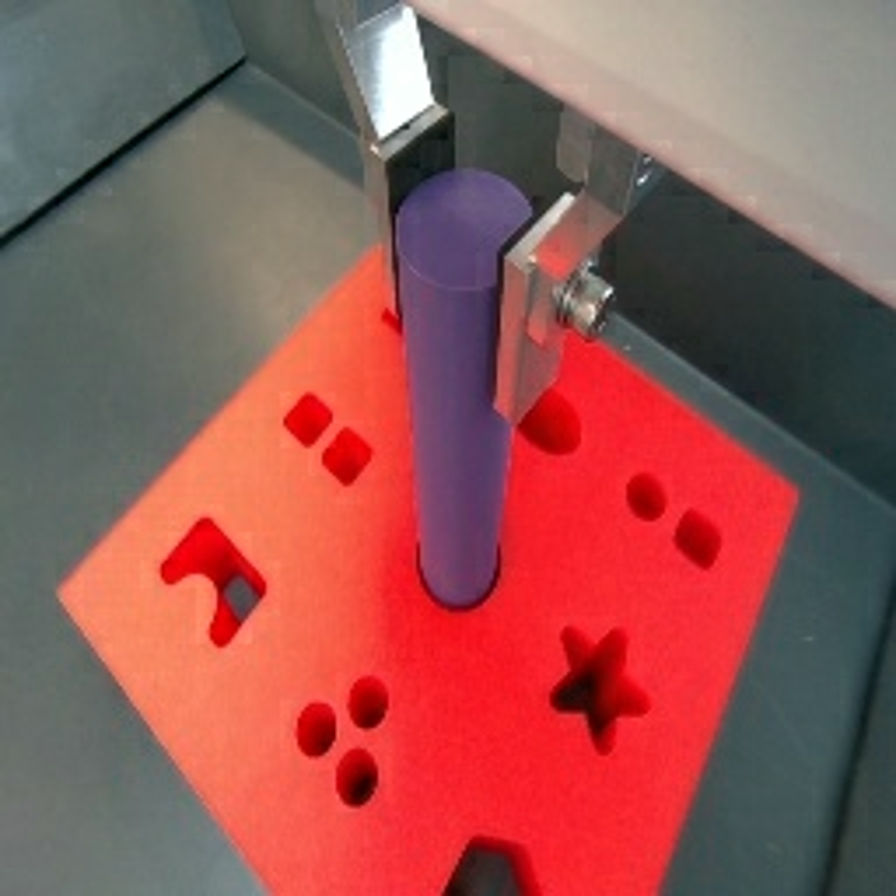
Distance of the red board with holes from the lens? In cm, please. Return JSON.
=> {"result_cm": 21.8}
